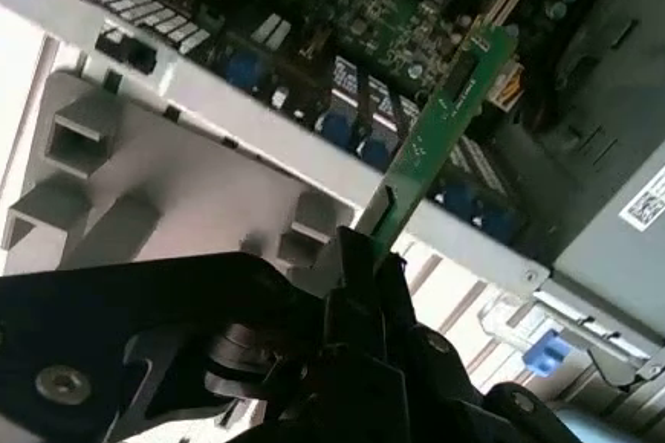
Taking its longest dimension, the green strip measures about 2.3in.
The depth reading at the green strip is 6.0in.
